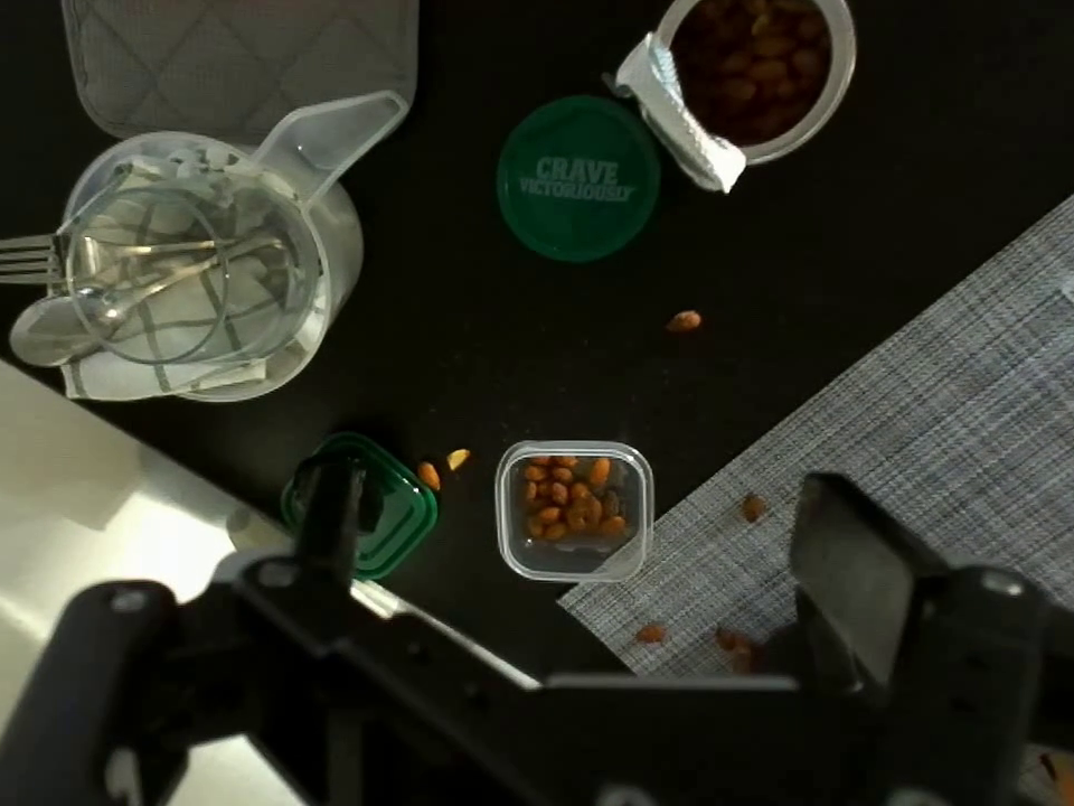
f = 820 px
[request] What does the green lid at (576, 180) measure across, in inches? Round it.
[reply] ~3 in
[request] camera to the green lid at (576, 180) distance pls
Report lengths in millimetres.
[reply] ~448 mm
